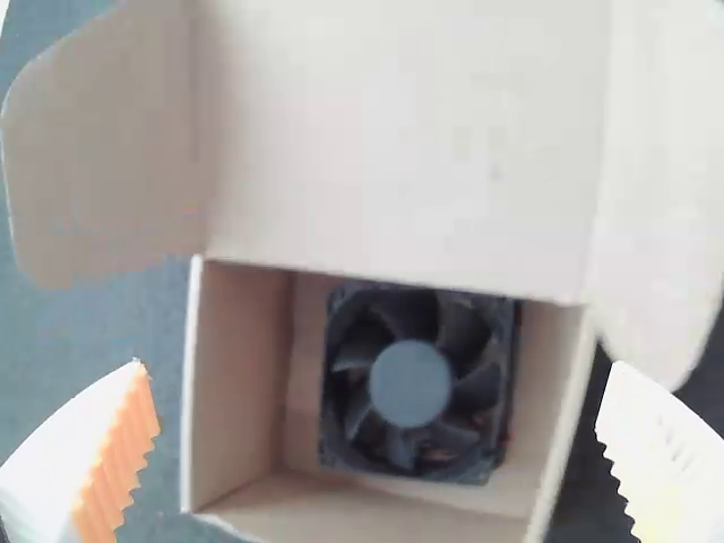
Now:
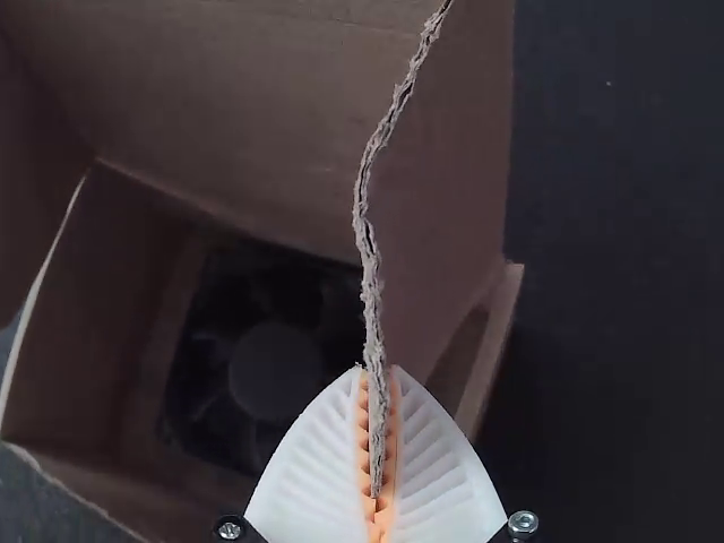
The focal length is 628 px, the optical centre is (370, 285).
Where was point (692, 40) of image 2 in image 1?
out of view
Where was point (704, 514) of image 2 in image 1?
out of view
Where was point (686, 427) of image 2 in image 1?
out of view
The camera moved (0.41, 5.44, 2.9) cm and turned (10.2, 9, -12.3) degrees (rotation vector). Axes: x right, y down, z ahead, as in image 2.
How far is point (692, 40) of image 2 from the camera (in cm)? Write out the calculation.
In image 1: out of view, so can't triangulate
Depth ~ 26.9 cm
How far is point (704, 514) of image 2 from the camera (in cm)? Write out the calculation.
In image 1: out of view, so can't triangulate
Depth ~ 22.6 cm
